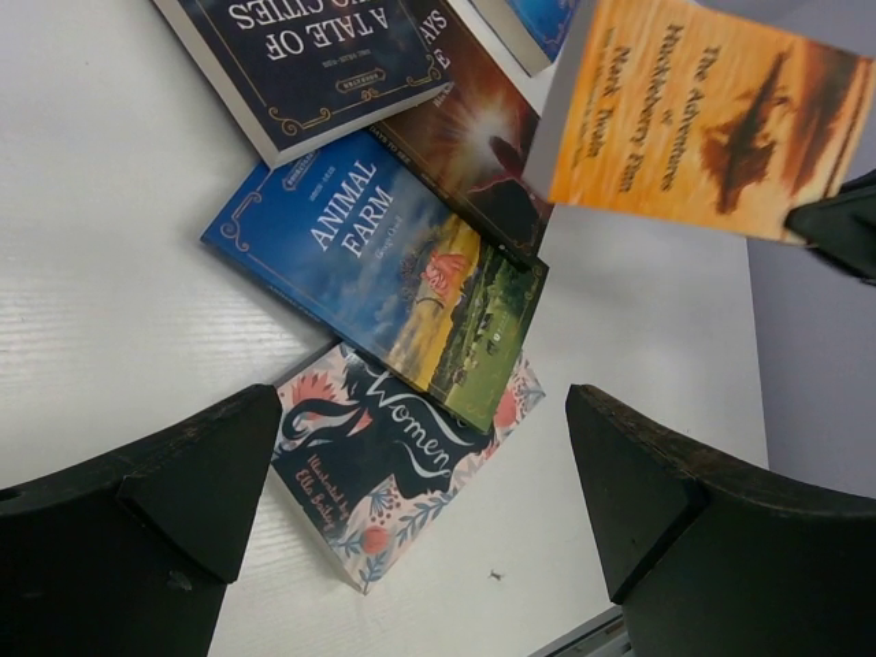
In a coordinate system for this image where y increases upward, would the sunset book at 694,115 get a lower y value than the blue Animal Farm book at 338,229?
no
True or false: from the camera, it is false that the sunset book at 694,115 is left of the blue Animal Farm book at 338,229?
true
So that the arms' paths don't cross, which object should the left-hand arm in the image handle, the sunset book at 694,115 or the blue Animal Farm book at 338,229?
the blue Animal Farm book
